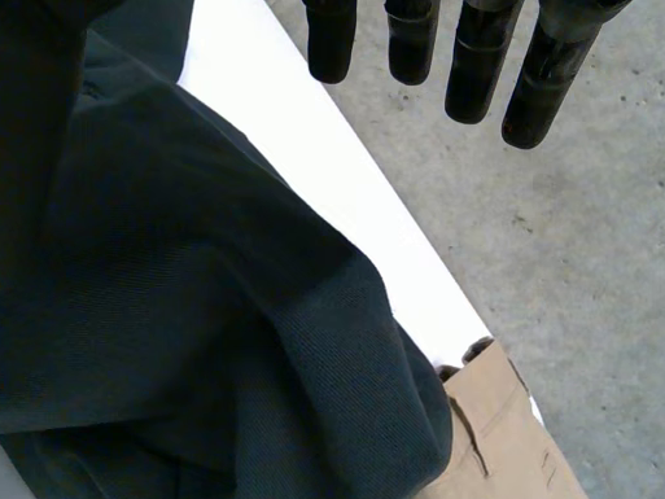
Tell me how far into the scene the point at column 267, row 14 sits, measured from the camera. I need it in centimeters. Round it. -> 65 centimeters
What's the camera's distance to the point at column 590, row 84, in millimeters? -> 562 millimeters
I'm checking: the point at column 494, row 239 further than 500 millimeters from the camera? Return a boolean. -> true
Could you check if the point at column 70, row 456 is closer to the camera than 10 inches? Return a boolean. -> true
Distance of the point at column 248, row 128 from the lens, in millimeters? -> 438 millimeters
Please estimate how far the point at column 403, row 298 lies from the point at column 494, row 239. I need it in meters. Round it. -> 0.20 meters
